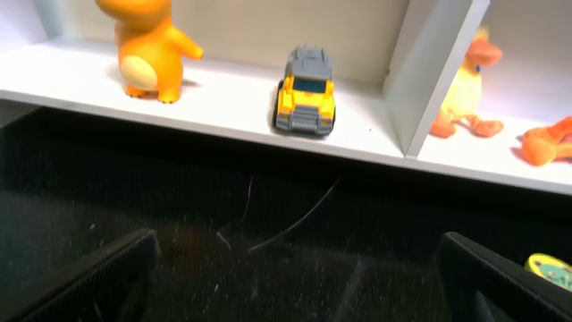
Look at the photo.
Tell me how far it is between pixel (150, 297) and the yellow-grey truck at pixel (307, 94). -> 227 millimetres
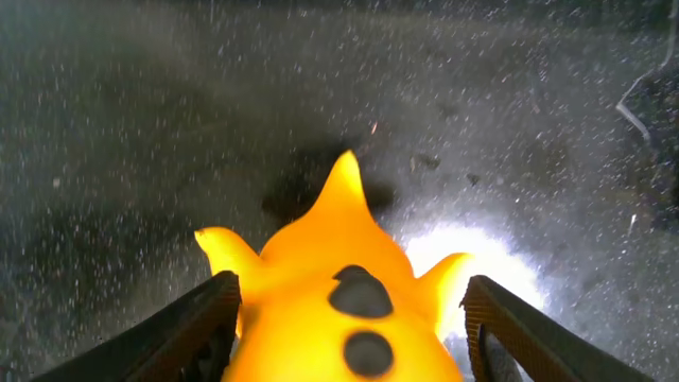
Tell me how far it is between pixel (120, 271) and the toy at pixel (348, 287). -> 151 millimetres
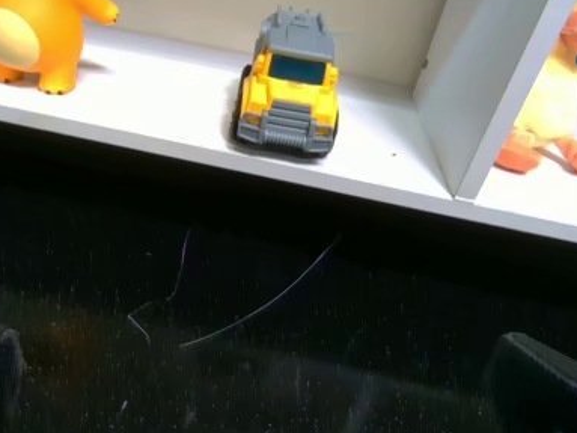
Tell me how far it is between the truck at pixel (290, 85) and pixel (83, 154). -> 235 millimetres
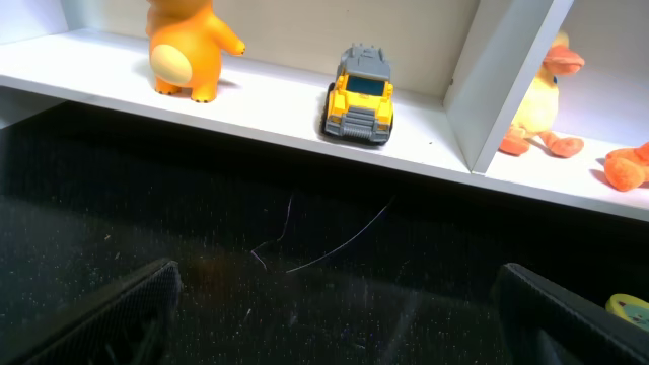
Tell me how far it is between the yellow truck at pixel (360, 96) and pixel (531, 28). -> 131 millimetres
